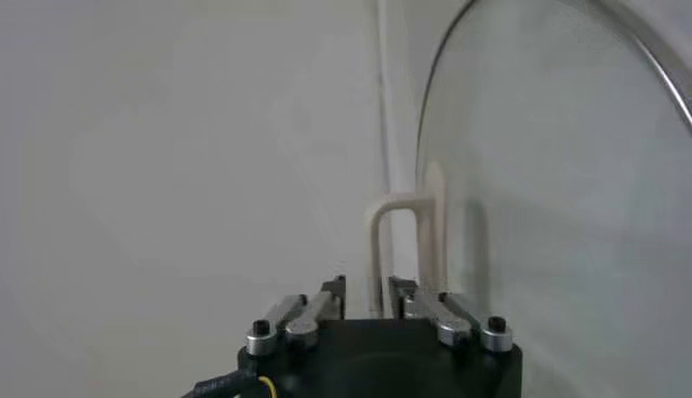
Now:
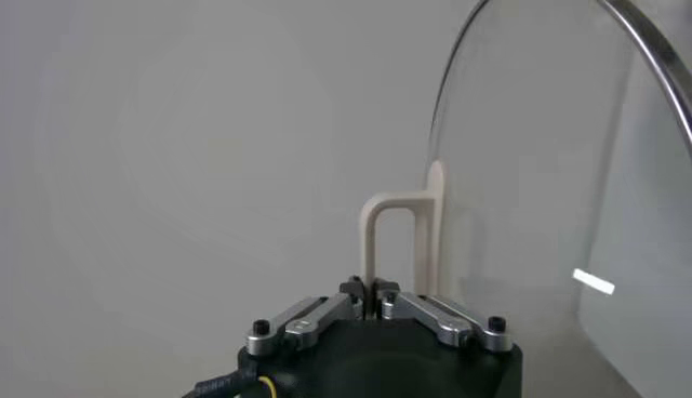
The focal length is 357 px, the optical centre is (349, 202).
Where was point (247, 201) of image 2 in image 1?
[47, 236]
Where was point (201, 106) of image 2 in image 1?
out of view
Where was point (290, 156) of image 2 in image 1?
[85, 183]
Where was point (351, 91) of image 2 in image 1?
[136, 112]
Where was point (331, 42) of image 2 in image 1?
[107, 68]
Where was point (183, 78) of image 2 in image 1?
out of view
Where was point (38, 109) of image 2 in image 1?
out of view
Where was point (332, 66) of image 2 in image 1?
[112, 90]
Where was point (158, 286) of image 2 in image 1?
out of view
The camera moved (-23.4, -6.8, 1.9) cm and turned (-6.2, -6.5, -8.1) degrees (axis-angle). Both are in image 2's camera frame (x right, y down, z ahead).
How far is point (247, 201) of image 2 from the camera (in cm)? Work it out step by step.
In image 1: (47, 236)
Lens distortion: small
Corrected for the turn = (47, 236) rotated by (6.2, 6.5, 8.1) degrees = (111, 159)
Parallax in x = 111 − 247 = -136 px
Pixels from centre = 111 − 349 = -238 px
Depth = (focal length × move right − pixels from centre × move ahead) / parallax = (357 × (-23.4) − (-238) × 1.9) / (-136) = (-8353.8 − (-452.2)) / (-136) = -7901.6 / (-136) = 58.1 cm
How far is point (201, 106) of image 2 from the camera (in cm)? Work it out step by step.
In image 1: out of view, so can't triangulate
Estimated depth ≈ 53.7 cm
